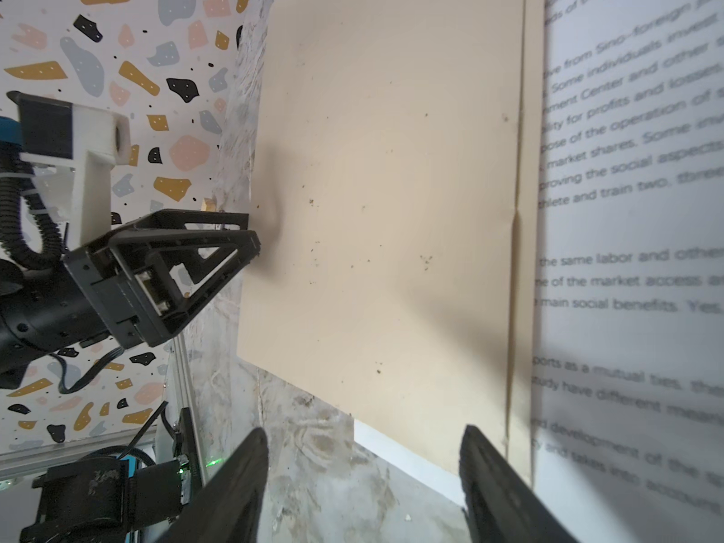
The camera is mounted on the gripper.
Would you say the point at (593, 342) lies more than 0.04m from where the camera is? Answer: yep
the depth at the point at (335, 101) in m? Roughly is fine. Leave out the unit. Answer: 0.20
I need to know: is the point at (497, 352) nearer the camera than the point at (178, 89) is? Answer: yep
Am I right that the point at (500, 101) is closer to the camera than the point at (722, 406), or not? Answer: nope
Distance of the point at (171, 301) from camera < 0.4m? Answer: yep
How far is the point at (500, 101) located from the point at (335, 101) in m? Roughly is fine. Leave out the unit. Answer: 0.11
